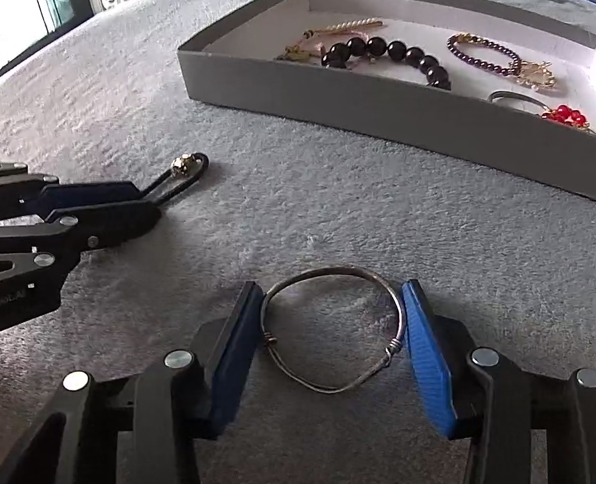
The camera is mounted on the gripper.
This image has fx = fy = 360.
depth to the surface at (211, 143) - 7.2in
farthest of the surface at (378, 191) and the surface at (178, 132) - the surface at (178, 132)
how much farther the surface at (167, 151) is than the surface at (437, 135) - 1.2in
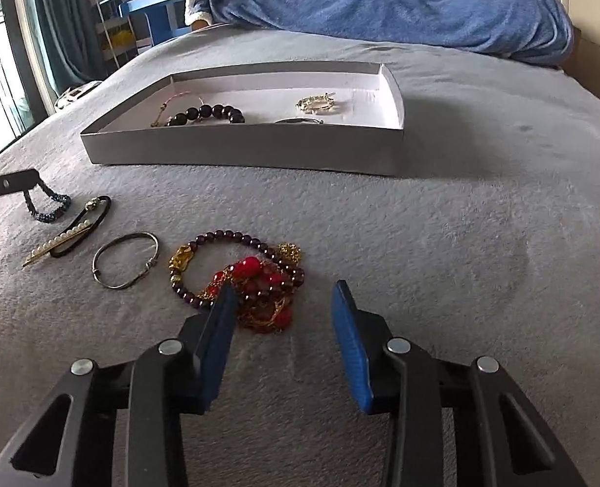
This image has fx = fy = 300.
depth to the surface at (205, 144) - 8.3in
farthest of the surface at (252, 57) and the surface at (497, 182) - the surface at (252, 57)
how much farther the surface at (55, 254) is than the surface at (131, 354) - 1.7in
